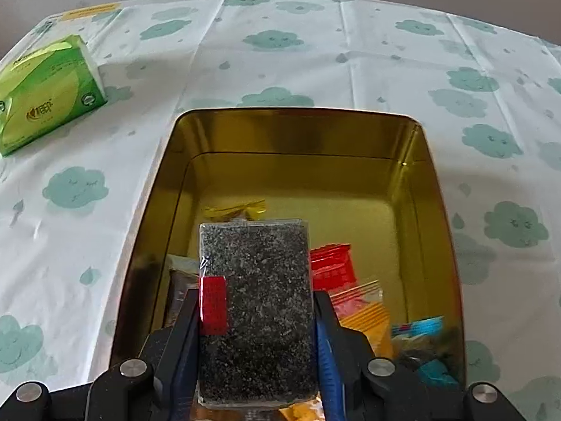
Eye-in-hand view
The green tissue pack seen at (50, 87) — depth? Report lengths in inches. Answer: 11.7
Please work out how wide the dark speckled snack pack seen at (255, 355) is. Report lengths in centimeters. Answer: 3.2
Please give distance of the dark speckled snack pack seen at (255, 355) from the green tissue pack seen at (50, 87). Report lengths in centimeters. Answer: 33.3
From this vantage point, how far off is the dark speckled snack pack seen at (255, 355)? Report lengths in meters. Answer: 0.093
